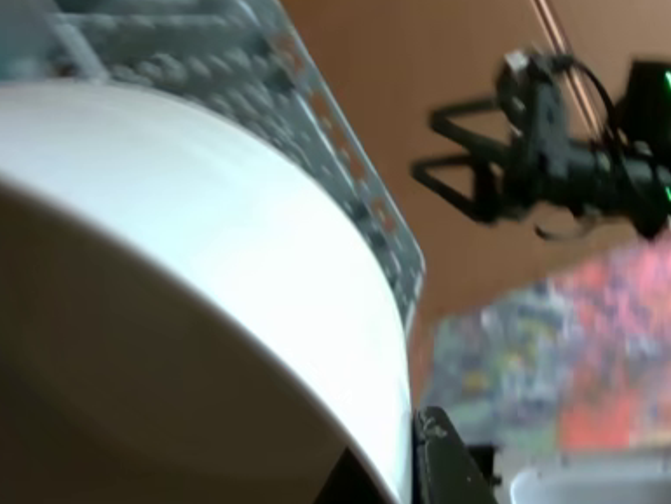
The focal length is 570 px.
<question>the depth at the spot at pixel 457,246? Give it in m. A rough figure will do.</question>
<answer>1.04m</answer>
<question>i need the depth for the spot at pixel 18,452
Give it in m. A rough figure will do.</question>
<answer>0.13m</answer>
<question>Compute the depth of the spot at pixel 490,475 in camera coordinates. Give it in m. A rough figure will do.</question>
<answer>0.52m</answer>
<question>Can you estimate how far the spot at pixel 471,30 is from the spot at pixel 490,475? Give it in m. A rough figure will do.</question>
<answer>0.72m</answer>
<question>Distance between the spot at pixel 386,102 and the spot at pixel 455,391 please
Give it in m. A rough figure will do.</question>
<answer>0.58m</answer>
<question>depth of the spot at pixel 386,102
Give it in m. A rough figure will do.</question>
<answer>1.01m</answer>
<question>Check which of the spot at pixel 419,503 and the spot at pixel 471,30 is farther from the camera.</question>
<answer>The spot at pixel 471,30</answer>
